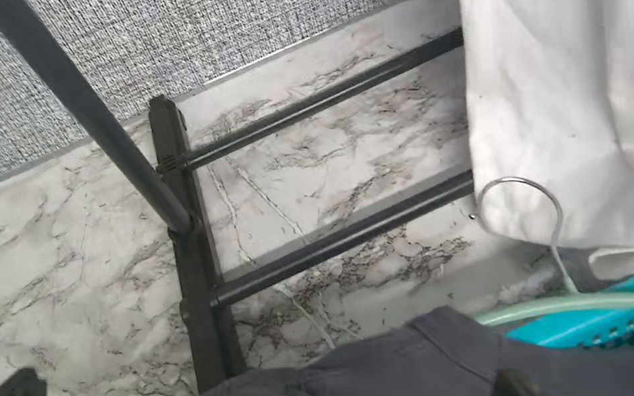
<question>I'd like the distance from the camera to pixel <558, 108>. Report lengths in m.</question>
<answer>0.404</answer>
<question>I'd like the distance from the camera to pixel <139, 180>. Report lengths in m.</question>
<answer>0.341</answer>
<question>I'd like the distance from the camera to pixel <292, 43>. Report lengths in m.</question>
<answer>0.576</answer>
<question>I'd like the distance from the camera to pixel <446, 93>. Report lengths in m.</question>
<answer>0.499</answer>
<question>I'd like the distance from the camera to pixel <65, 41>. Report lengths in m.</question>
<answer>0.506</answer>
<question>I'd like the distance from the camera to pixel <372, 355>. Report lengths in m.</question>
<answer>0.268</answer>
